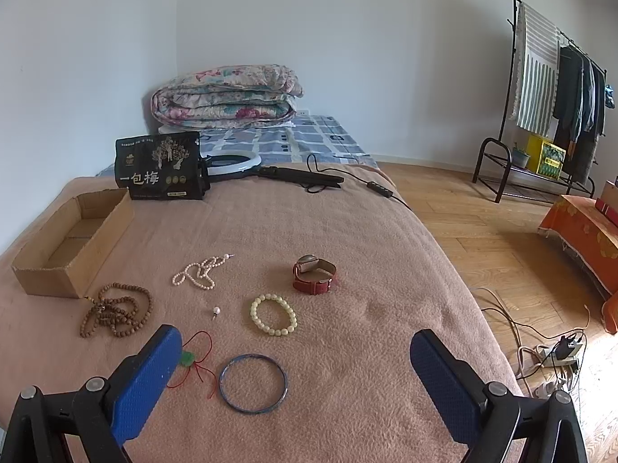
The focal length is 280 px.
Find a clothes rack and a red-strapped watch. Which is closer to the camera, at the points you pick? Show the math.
Clothes rack: at (506, 166), depth ≈ 131.0 cm
Red-strapped watch: at (307, 264), depth ≈ 38.9 cm
Comparison: 38.9 < 131.0
Closer: red-strapped watch
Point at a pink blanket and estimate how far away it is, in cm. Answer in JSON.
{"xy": [357, 440], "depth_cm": 20.5}
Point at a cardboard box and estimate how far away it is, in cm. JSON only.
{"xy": [65, 253], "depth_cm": 40.0}
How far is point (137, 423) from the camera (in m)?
0.064
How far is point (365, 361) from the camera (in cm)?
27.8
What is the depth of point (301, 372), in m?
0.269
